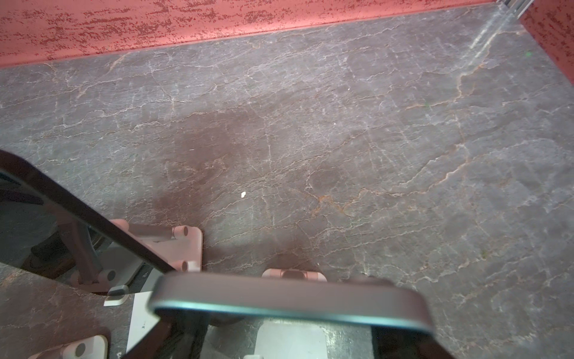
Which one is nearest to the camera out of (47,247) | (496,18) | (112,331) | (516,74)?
(47,247)

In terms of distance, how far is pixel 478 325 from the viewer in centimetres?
17.9

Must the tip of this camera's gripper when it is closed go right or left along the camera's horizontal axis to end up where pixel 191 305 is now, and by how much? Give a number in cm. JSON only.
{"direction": "left", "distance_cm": 2.1}

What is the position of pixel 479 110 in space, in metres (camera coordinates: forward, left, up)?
(0.265, -0.258, 0.079)

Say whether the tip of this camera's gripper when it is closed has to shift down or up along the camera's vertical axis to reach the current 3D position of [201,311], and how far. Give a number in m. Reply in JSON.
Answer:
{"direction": "up", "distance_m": 0.019}

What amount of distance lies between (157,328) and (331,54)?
14.41 inches

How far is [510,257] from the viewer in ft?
0.647

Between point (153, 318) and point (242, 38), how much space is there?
39.4cm

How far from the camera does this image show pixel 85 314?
206mm

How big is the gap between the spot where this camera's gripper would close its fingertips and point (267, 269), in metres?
0.122

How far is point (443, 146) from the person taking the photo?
24.8cm

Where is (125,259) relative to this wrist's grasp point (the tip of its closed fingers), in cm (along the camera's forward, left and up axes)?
(3.4, 9.9, 0.0)

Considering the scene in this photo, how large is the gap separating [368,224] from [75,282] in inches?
9.98

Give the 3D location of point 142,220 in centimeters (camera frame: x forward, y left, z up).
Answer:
(24.1, 16.8, -5.1)

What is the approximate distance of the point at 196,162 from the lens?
26.6 centimetres

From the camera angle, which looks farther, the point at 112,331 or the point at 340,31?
the point at 340,31

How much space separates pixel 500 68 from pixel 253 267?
422mm

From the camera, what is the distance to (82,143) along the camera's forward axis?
293mm

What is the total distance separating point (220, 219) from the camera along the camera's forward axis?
23.4cm

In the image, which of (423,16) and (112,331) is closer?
(112,331)

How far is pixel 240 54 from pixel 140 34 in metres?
0.207

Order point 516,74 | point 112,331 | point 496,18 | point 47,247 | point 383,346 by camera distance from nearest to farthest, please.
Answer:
point 383,346 → point 47,247 → point 112,331 → point 516,74 → point 496,18

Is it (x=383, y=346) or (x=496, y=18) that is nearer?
(x=383, y=346)

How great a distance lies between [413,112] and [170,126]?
0.339 meters

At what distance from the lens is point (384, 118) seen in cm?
27.1

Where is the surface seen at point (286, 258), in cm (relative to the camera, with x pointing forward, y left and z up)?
(21.0, -0.3, -8.2)

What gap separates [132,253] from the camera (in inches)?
4.85
